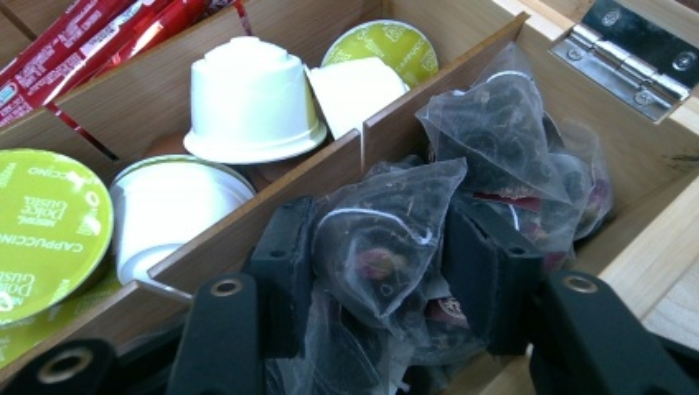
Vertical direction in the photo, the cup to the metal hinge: up.
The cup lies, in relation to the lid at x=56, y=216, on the right side of it in the image.
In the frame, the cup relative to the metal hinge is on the left.
